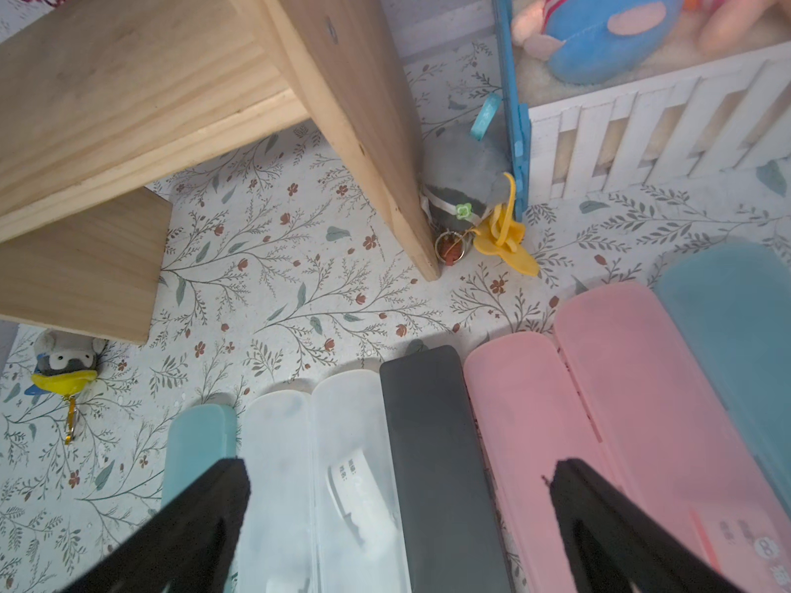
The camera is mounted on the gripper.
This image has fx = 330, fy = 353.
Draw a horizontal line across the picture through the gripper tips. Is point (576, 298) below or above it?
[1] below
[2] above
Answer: 2
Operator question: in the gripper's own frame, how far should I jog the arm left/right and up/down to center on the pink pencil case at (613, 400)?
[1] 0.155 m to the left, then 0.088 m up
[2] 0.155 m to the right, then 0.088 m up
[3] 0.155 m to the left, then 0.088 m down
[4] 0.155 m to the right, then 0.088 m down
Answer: 4
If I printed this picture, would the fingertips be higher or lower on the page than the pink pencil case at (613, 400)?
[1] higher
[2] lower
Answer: 2
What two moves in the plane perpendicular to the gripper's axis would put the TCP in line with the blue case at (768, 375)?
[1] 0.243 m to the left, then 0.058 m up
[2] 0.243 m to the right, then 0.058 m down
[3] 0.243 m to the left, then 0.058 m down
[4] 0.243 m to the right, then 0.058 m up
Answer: 2
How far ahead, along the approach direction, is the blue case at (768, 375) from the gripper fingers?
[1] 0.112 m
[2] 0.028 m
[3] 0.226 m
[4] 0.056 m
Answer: 1
